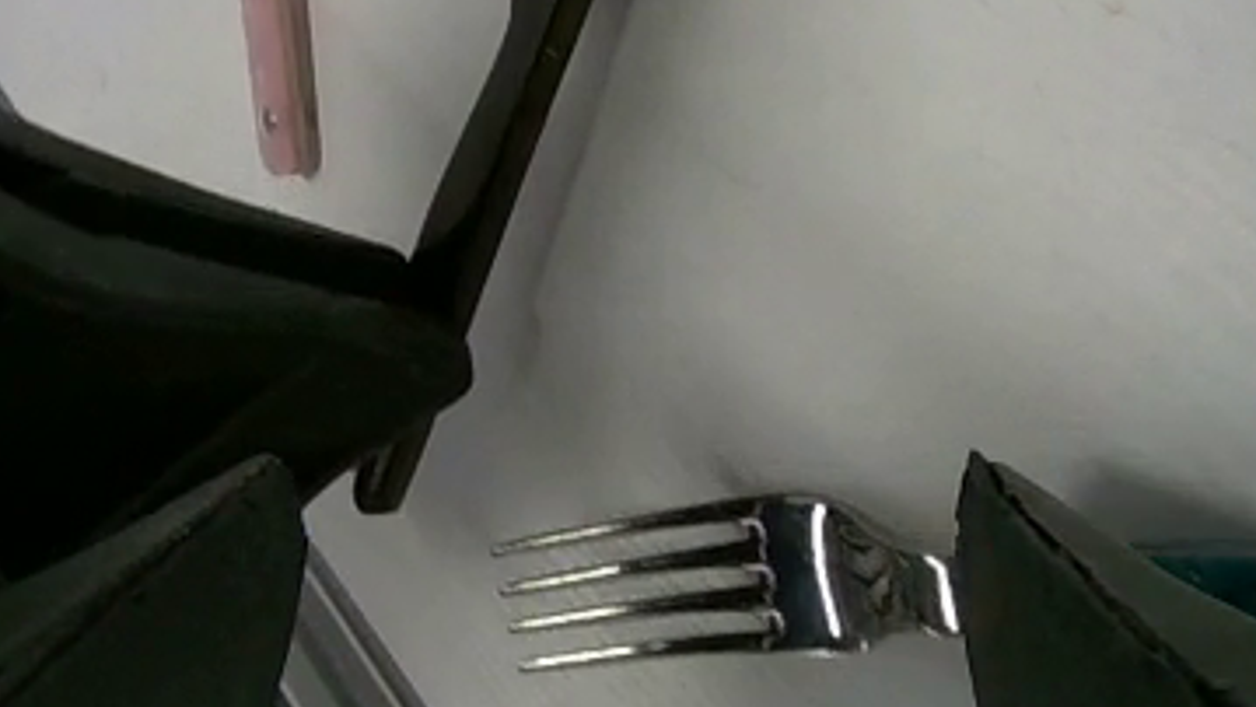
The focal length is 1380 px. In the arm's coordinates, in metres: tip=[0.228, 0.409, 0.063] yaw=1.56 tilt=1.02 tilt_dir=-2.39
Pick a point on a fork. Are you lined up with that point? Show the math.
Fork: pixel (799, 572)
Spot straight below the gripper: (917, 413)
Gap right in the picture ≈ -0.018 m
Gap up in the picture ≈ -0.027 m
Picture right, in the arm's axes = (cos(yaw), sin(yaw)) = (cos(1.56), sin(1.56)) = (0.011, 1.000)
Picture up, in the arm's axes = (-sin(yaw), cos(yaw)) = (-1.000, 0.011)
Move = gap right × picture right + gap up × picture up = -0.018 × (0.011, 1.000) + (-0.027) × (-1.000, 0.011) = (0.027, -0.018) m
Goal = tip + move = (0.228, 0.409) + (0.027, -0.018) = (0.255, 0.391) m
Length of the move = √(0.027² + (-0.018)²) = 0.032 m
Lined up (within 0.02 m)? 0.032 ≥ 0.02, so no
